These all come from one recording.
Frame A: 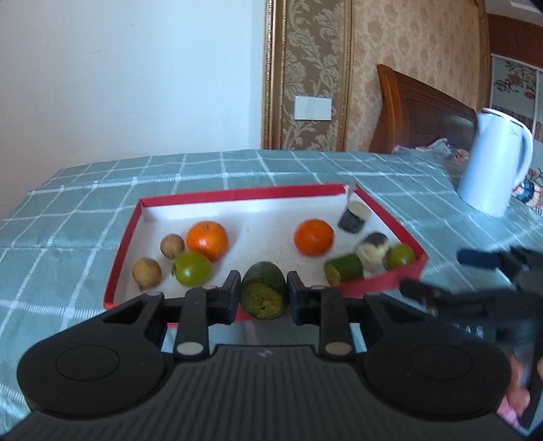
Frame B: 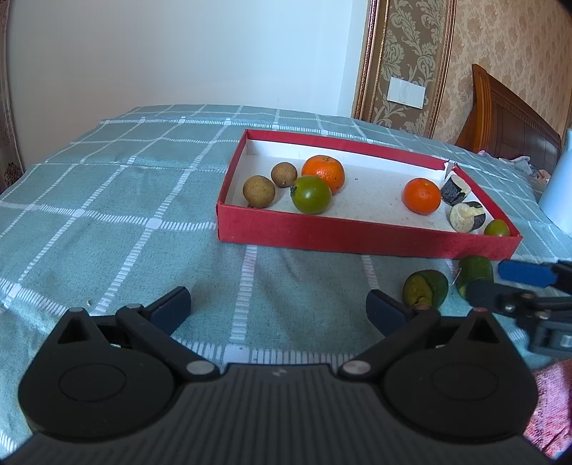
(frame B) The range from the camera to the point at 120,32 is 543 mm.
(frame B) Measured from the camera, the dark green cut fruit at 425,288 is 150 mm away.
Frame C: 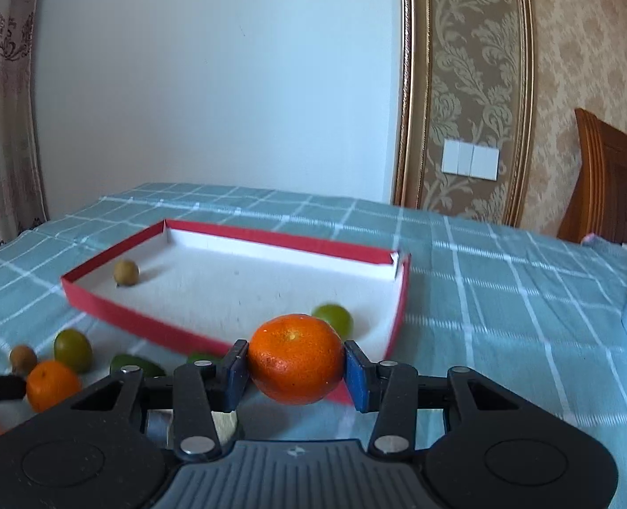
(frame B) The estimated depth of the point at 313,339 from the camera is 143 mm.
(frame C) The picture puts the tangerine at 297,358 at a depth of 116 mm.
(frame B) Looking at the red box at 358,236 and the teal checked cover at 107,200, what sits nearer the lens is the red box.
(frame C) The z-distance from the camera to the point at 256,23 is 751 mm.
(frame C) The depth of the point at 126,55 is 775 mm.
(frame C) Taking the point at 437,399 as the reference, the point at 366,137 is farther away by 802 mm.
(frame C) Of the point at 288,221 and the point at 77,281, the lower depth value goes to the point at 77,281.
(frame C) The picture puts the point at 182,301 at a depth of 307 mm.
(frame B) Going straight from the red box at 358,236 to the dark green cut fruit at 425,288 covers 64 mm.
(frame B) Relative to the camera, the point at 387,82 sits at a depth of 763 mm.
